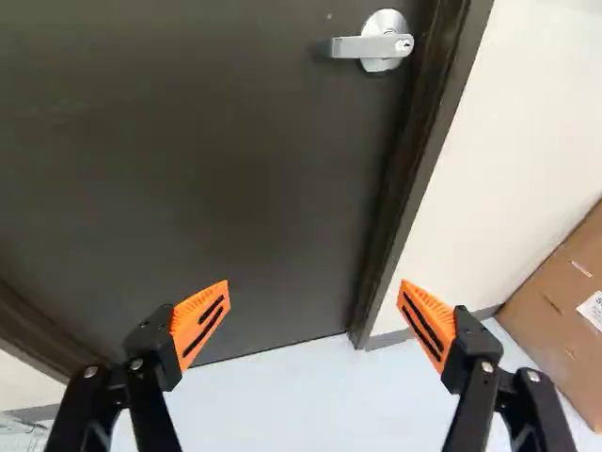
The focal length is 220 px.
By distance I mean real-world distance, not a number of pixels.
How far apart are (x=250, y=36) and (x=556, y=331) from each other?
125.1 cm

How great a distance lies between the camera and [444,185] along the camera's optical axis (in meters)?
0.500

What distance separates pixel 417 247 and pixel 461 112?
1.093ft

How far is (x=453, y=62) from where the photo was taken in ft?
1.062

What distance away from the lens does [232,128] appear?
1.278ft

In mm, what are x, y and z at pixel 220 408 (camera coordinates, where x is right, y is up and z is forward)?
(-303, -591, 757)

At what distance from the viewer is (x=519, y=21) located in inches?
12.56

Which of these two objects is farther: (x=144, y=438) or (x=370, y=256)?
(x=370, y=256)

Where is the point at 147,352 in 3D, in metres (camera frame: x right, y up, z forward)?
(-0.077, -0.056, 0.106)

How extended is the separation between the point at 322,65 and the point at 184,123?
0.245 m

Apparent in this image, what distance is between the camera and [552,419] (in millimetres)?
80

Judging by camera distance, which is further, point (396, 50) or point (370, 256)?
point (370, 256)

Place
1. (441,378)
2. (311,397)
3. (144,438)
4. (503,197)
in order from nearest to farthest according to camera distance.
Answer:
(144,438), (441,378), (503,197), (311,397)

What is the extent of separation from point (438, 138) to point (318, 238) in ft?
1.121

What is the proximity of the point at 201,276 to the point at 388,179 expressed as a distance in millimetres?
530

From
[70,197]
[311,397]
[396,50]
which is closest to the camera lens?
[396,50]

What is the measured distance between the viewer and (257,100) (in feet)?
1.218

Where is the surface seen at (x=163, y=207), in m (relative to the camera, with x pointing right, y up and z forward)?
(-0.300, 0.056, 0.459)

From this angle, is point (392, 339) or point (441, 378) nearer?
point (441, 378)

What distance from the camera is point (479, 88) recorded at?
0.375m

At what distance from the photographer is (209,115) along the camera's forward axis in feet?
1.212

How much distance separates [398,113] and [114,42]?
46.2 centimetres

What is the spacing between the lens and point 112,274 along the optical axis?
53.0 centimetres
